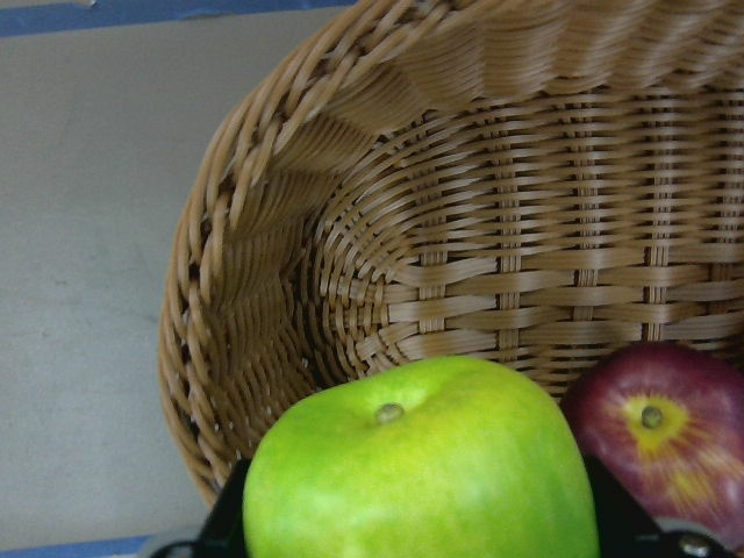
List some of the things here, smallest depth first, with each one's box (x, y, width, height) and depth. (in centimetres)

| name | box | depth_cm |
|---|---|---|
| red apple | [561, 342, 183, 207] | 18.8 |
| wicker basket | [159, 0, 585, 502] | 22.1 |

